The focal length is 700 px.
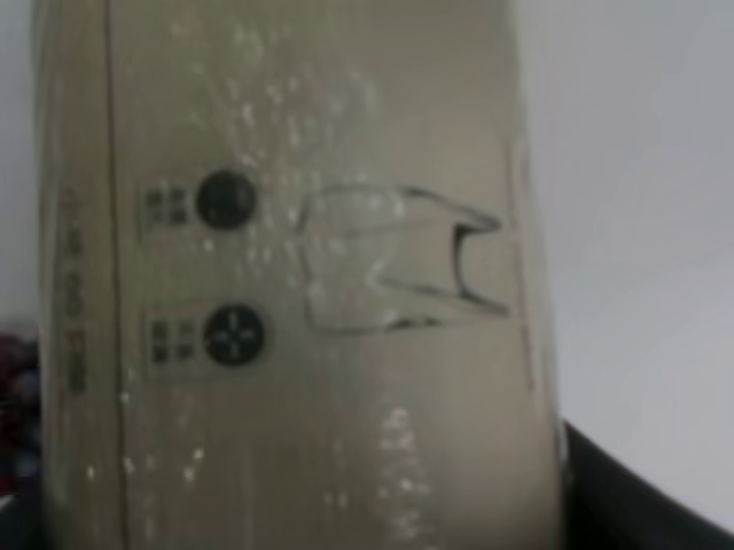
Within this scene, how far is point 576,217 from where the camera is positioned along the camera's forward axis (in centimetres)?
39.8

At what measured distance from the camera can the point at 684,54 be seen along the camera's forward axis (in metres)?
0.412

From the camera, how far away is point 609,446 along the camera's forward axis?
380 mm

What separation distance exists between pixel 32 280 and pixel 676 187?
1.199ft

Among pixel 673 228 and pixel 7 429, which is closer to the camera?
pixel 7 429

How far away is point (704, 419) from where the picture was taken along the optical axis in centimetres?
38.0

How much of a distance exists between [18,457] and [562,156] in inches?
12.95

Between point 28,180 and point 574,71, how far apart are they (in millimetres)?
321

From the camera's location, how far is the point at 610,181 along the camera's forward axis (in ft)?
1.316

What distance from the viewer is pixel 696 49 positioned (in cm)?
41.2

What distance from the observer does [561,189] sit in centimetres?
40.1

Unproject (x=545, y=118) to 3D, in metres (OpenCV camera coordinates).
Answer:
(0.099, -0.099, 0.408)

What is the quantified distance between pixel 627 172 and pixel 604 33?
84 mm

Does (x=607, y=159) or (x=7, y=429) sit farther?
(x=607, y=159)

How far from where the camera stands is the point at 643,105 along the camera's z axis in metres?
0.407

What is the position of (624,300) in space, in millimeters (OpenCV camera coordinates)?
(138, 6, 391)

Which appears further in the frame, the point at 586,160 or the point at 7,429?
the point at 586,160

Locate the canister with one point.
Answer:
(299,298)
